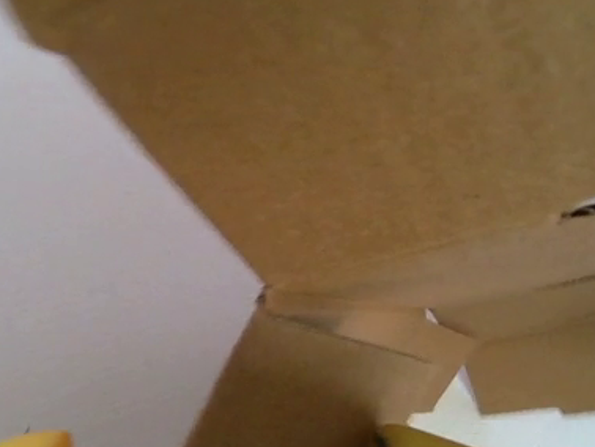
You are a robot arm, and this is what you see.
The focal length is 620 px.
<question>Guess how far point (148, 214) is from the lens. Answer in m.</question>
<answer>0.18</answer>
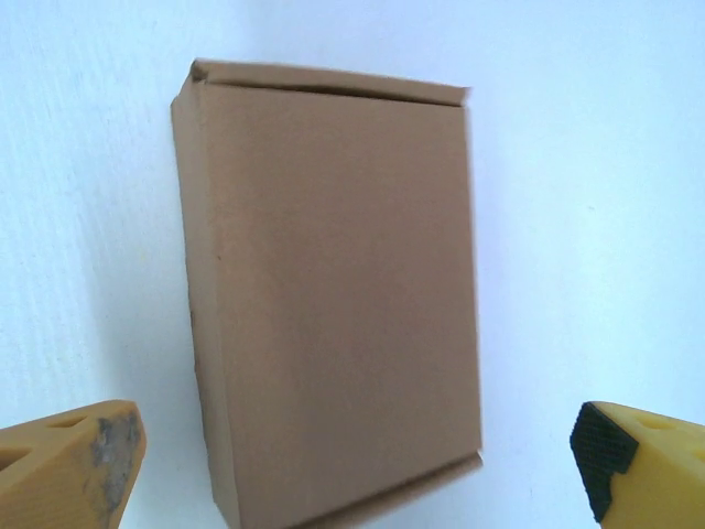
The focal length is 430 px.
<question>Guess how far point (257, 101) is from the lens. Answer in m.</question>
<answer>0.12</answer>
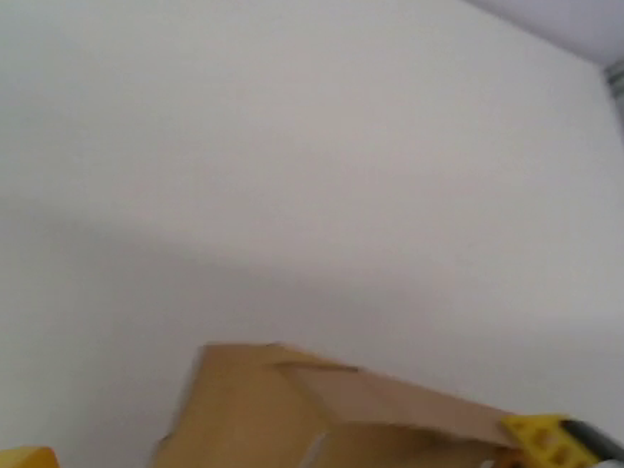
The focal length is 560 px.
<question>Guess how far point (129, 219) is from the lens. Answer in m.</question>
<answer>0.28</answer>
